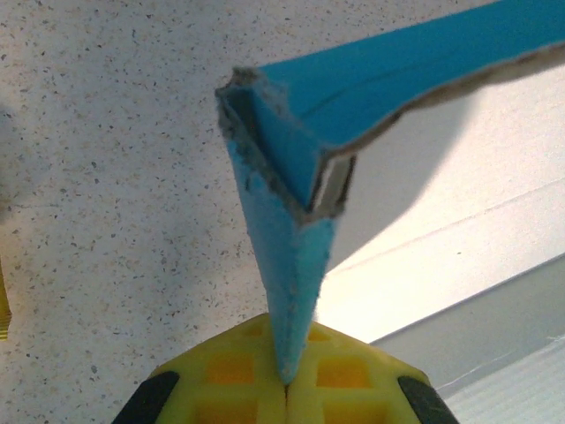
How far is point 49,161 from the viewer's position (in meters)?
0.235

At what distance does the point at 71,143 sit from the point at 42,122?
0.076ft

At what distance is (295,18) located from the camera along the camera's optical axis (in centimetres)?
29.1

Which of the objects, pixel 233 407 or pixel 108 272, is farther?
pixel 108 272

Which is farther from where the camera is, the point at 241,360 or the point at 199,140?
the point at 199,140

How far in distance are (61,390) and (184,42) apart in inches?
10.37

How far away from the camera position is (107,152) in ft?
0.804

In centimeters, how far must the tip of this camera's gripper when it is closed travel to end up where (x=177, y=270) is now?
17.8

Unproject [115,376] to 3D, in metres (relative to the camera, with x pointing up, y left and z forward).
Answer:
(-0.115, 0.117, 0.237)

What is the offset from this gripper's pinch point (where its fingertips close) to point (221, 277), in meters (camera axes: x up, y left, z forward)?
(-0.016, 0.048, 0.167)

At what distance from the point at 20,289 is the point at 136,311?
7.5 centimetres

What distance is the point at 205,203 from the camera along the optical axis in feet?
0.856

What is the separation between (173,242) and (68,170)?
0.287 feet

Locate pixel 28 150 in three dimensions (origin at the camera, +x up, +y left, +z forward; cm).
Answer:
(4.1, 17.3, 23.2)

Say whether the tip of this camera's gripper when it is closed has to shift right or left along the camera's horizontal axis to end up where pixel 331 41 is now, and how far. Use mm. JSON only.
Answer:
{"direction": "right", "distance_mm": 42}

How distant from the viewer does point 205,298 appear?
0.257m

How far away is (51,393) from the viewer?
226 mm

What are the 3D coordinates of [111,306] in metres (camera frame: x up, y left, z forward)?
(-0.066, 0.120, 0.239)

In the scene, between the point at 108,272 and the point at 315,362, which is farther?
the point at 108,272

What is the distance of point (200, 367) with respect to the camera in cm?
6.6

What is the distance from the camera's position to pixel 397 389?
5.8 cm

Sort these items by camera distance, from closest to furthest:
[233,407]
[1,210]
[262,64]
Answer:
[233,407]
[1,210]
[262,64]

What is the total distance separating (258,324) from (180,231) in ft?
0.610

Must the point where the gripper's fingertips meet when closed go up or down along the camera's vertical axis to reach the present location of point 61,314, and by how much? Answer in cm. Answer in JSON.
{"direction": "down", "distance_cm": 3.5}

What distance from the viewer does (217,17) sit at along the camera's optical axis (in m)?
0.273

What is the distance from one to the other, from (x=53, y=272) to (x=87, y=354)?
6.1cm

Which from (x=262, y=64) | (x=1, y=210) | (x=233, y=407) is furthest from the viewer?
(x=262, y=64)
